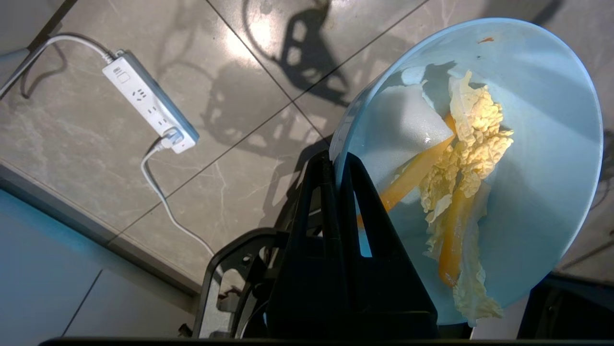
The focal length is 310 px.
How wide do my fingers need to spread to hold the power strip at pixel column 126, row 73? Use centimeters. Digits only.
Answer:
6.4
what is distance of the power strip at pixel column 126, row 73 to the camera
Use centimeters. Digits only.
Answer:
59.5
